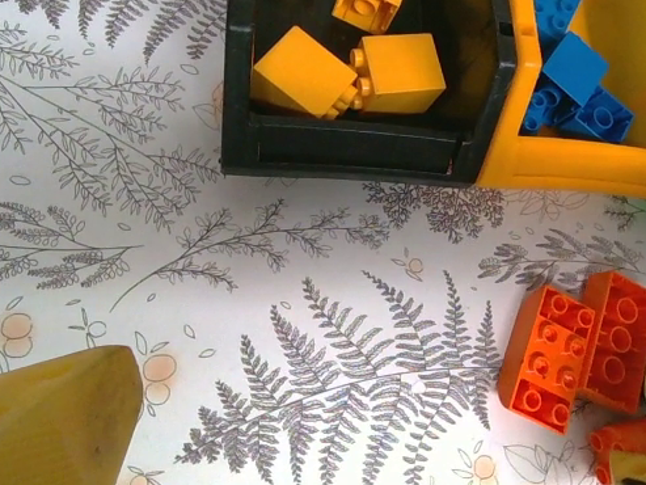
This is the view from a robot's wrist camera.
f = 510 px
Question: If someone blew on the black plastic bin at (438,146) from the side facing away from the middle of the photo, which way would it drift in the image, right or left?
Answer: left

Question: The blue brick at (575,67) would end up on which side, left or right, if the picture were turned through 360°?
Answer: right

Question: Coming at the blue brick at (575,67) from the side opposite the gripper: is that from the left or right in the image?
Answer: right

